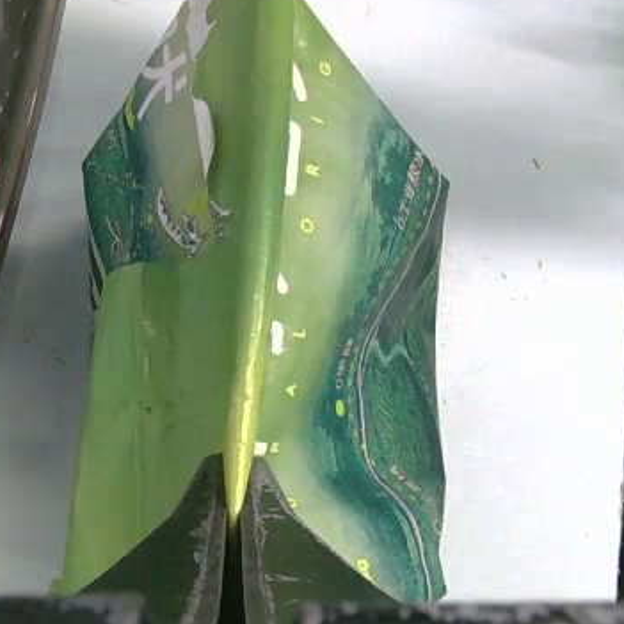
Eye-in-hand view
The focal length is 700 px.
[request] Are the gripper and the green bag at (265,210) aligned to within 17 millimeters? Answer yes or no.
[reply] no
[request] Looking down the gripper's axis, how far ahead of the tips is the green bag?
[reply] 31 millimeters
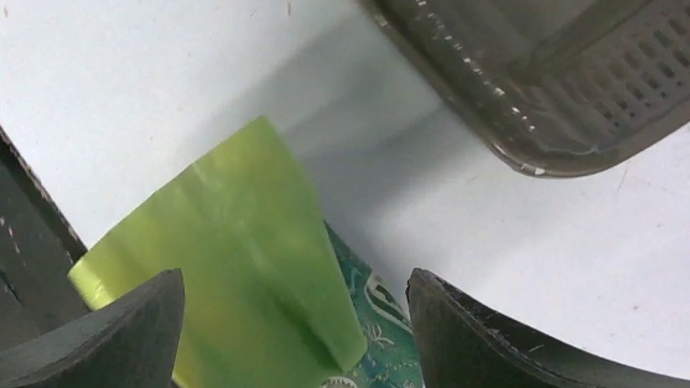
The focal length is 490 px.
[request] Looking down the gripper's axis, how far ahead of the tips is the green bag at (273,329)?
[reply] 20 millimeters
